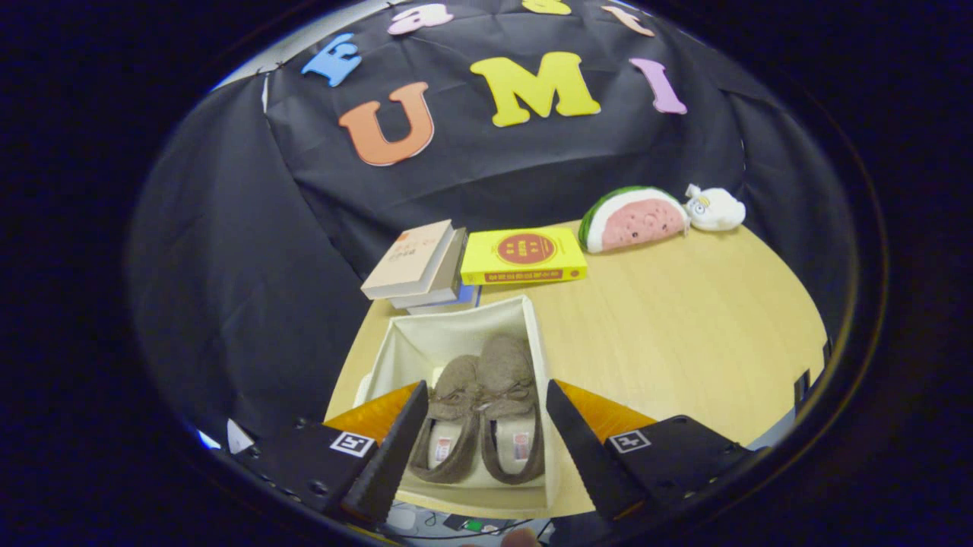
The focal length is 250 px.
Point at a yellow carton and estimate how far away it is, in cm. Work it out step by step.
Location: (528, 255)
Edge pixels: (464, 258), (582, 252)
Apparent size = sqrt((582 - 464)**2 + (258 - 252)**2) = 118 px
True size ~ 26.0 cm
Distance from the camera = focal length * true size / apparent size = 250 * 26.0 / 118 = 55.1 cm
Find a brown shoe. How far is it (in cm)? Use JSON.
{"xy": [511, 437], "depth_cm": 24.8}
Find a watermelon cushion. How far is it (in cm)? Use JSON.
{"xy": [636, 215], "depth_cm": 47.8}
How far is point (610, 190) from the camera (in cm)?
73.4
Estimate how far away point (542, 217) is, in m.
0.81
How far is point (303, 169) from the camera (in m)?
0.63
